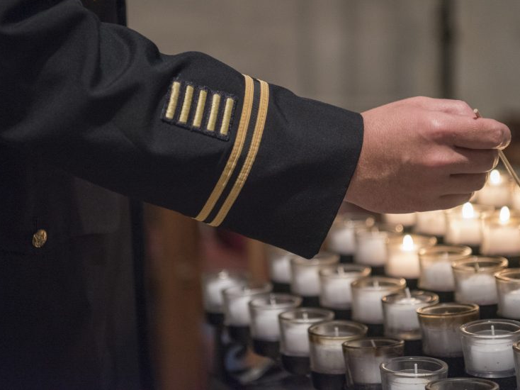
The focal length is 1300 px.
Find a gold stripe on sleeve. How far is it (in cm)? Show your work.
Location: (232, 152)
Edges: (201, 220), (253, 81)
Size in the image = sqrt((253 - 201)^2 + (220 - 81)^2) = 148 px
Real size: about 12.0 cm
Distance = focal length * real size / size in the image = 1300 * 12.0 / 148 = 105.4 cm
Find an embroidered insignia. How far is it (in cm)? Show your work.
Location: (199, 109)
Edges: (167, 98), (231, 120)
Size in the image = sqrt((231 - 167)^2 + (120 - 98)^2) = 68 px
Real size: about 5.4 cm
Distance = focal length * real size / size in the image = 1300 * 5.4 / 68 = 103.2 cm
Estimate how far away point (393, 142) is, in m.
1.063
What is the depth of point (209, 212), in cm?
106.6
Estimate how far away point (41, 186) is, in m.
1.166
